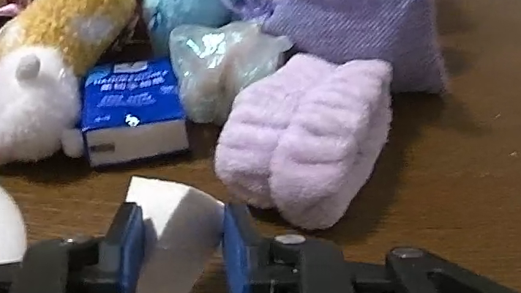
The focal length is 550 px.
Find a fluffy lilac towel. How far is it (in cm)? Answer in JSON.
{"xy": [304, 135], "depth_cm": 21.2}
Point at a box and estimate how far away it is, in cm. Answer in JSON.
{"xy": [134, 115], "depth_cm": 27.1}
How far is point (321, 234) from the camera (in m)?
0.216
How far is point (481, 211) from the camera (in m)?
0.211
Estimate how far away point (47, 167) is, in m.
0.281
